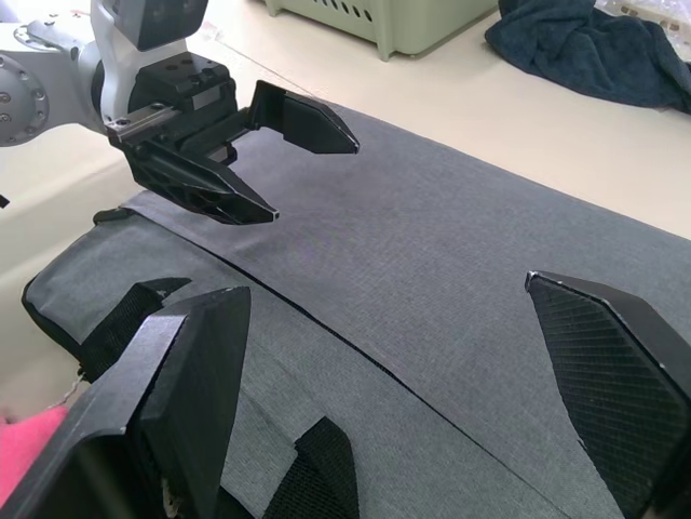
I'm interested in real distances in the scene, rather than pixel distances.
A straight line from point (462,291) to point (317,282) would be 8.5 cm long.
In camera coordinates, point (462,291) has a depth of 24.6 cm.
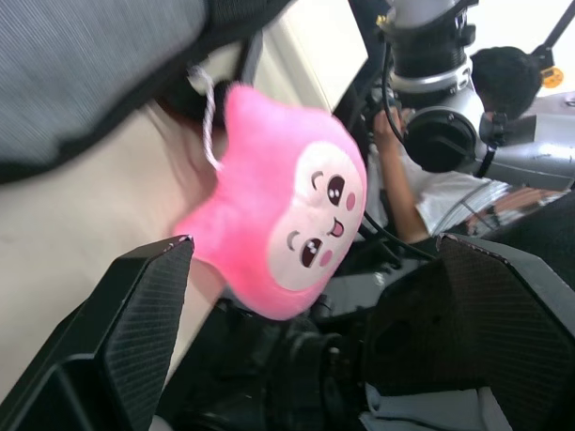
A straight line from point (281,189) to point (376,351) would be 15.5 cm long.
In camera coordinates, point (396,180) has a depth of 111.8 cm.
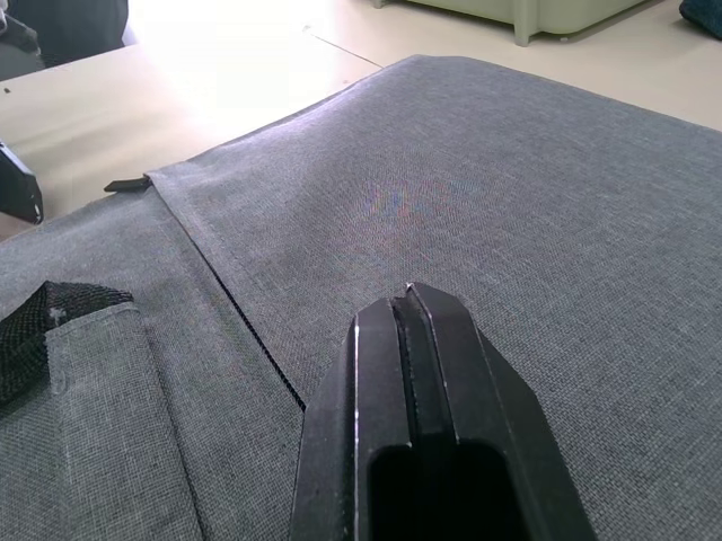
A straight line from point (450,197) to point (309,218) would be 4.9 cm long.
In camera coordinates, point (450,197) has a depth of 15.1 cm.
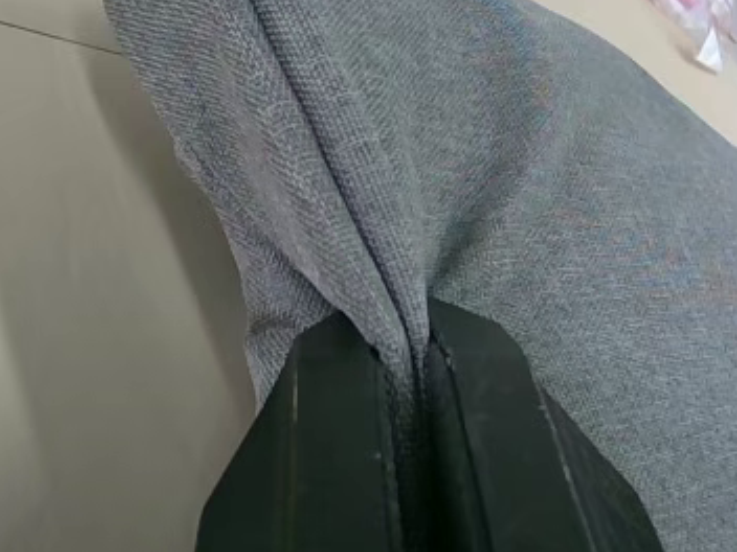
A straight line from point (88,308) to point (254,113) would be 4.4 cm long.
In camera coordinates, point (256,264) has a depth of 9.5 cm.
